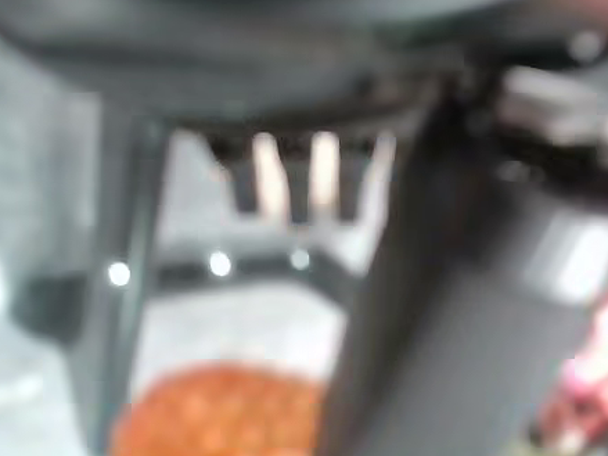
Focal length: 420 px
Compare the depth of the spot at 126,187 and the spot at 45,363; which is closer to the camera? The spot at 126,187
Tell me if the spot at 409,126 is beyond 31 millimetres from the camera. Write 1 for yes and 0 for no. 1
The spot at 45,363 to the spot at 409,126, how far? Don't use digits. Four hundred fourteen millimetres
